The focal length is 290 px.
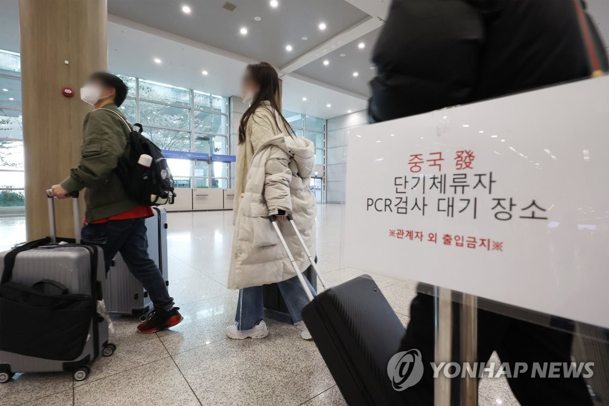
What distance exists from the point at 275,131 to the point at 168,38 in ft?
32.0

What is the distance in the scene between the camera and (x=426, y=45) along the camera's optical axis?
0.53 metres

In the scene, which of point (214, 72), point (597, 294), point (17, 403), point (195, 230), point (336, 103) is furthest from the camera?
point (336, 103)

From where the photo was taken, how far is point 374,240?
0.63m

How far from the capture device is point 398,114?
2.00 feet

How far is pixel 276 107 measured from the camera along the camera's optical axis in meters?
1.77

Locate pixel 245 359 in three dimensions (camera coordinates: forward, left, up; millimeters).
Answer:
(1482, 307, -810)

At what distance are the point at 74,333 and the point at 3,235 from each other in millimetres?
5944

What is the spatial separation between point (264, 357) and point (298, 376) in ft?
0.78

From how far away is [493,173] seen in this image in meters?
0.49

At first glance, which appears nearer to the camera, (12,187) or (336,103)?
(12,187)

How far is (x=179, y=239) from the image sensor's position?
4.88 metres

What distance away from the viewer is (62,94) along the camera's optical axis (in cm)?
188

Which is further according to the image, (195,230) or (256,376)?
(195,230)

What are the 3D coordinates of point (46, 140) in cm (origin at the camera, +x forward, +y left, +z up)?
(183, 165, 40)

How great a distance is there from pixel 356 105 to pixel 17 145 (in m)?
15.3

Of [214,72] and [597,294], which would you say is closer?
[597,294]

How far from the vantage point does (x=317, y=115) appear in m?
19.2

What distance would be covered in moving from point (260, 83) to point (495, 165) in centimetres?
156

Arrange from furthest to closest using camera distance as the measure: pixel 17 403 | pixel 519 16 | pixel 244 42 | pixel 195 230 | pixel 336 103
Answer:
pixel 336 103 → pixel 244 42 → pixel 195 230 → pixel 17 403 → pixel 519 16

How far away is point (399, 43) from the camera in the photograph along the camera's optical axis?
22.1 inches

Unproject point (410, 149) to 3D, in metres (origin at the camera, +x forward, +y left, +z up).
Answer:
(0.58, -0.21, 0.11)

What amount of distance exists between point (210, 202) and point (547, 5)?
13304 millimetres
